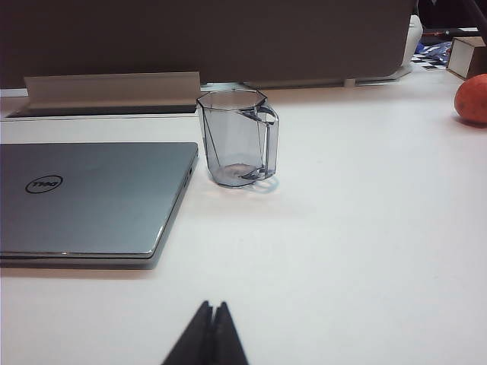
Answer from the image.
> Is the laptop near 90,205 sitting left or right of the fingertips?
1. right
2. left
2
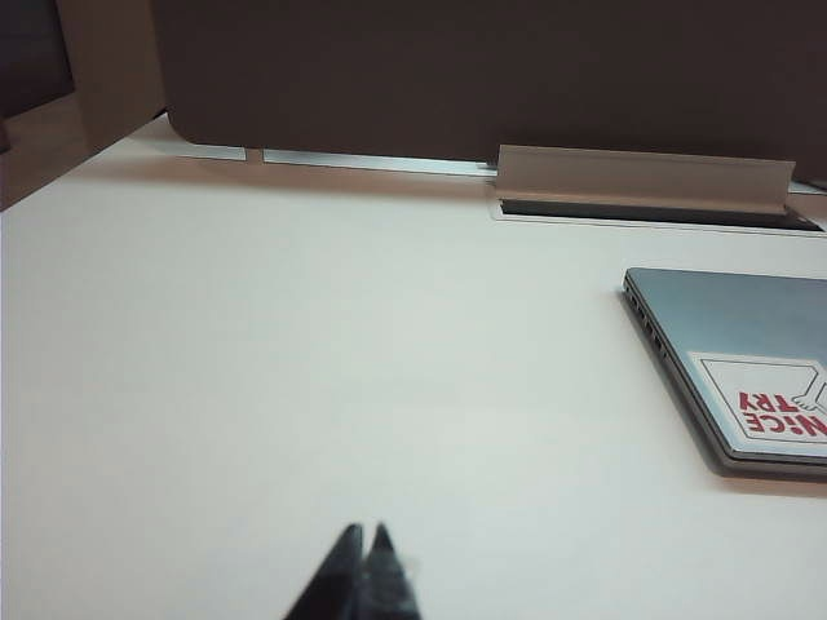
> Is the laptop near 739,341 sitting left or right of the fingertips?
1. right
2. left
1
